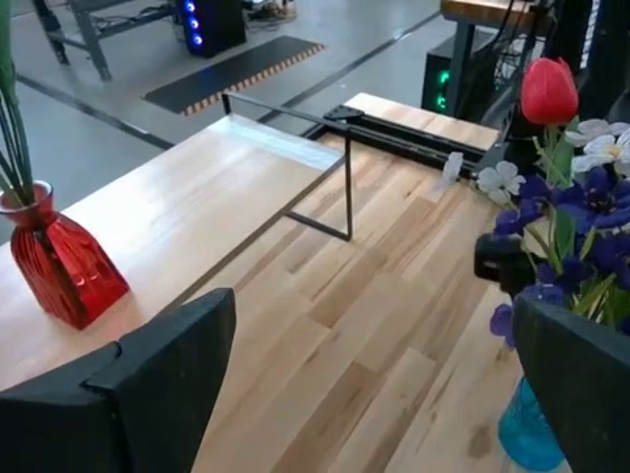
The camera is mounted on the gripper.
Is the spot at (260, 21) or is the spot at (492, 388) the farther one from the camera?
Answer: spot at (260, 21)
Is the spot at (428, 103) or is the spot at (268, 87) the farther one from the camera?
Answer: spot at (268, 87)
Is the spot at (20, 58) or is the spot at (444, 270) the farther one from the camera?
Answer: spot at (20, 58)
